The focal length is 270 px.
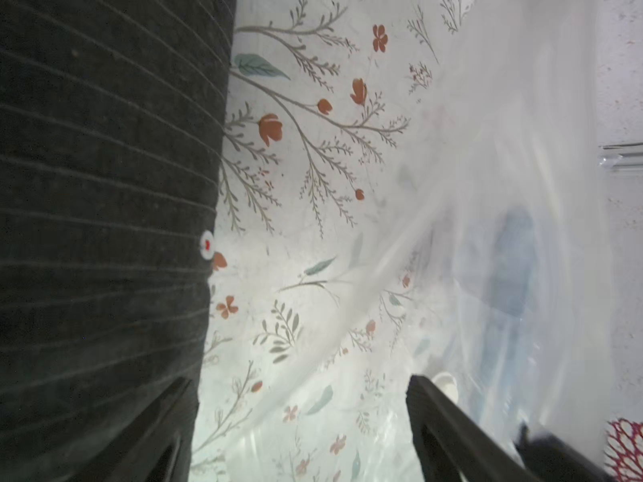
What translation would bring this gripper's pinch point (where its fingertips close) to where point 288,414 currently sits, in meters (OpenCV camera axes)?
(-0.017, 0.056, 0.080)

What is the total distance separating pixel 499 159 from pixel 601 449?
23.95 inches

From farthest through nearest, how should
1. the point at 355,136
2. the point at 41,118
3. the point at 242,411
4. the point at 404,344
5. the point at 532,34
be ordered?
the point at 532,34
the point at 404,344
the point at 355,136
the point at 242,411
the point at 41,118

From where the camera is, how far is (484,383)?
0.351 meters

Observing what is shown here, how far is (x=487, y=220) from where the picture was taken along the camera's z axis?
296 mm

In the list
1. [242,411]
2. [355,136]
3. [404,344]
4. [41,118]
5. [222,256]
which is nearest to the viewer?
[41,118]

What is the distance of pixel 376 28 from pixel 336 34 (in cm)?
3.5

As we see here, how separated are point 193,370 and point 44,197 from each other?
8.5cm

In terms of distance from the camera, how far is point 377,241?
0.202m

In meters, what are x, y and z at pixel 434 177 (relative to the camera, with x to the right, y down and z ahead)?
(0.094, -0.050, 0.232)

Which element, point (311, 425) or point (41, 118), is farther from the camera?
point (311, 425)

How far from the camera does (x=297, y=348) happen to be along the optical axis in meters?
0.172

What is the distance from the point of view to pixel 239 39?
0.126m

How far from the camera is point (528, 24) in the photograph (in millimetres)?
292

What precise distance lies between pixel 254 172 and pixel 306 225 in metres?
0.043

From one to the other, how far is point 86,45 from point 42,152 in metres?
0.028

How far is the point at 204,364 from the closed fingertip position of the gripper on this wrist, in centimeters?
7.0

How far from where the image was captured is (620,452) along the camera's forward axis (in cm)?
52.1

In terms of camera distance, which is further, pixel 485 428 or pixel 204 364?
pixel 204 364

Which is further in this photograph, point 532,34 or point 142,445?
point 532,34

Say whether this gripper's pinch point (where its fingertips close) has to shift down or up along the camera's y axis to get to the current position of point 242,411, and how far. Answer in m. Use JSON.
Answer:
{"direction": "down", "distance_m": 0.043}

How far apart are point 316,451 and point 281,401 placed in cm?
5.8

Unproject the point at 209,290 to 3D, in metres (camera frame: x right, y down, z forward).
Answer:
(-0.053, 0.022, 0.124)

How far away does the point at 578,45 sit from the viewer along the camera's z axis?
362 mm

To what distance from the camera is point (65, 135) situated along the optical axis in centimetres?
6.3

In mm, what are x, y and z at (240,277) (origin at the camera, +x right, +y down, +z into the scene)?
(-44, 18, 142)

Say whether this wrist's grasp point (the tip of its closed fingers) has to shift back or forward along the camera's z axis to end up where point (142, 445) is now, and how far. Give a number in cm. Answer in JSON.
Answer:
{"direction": "back", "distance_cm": 3.4}
